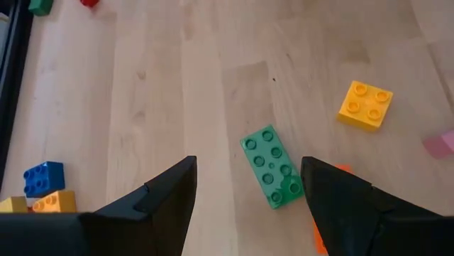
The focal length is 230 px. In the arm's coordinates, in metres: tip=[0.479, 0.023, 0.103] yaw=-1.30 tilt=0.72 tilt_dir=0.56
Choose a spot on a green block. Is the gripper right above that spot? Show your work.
Green block: at (273, 166)
Where the gripper would land: (267, 187)
Error right in the image ≈ 0.006 m
Error up in the image ≈ 0.016 m
Image right, in the arm's axes = (cos(yaw), sin(yaw)) = (cos(-1.30), sin(-1.30)) = (0.267, -0.964)
Image up, in the arm's axes = (-sin(yaw), cos(yaw)) = (0.964, 0.267)
Move = error right × image right + error up × image up = 0.006 × (0.267, -0.964) + 0.016 × (0.964, 0.267) = (0.017, -0.002) m
Target = tip + move = (0.479, 0.023) + (0.017, -0.002) = (0.496, 0.021) m
Distance to move = √(0.017² + (-0.002)²) = 0.017 m
Lined up (within 0.02 m)? 0.017 < 0.02, so yes
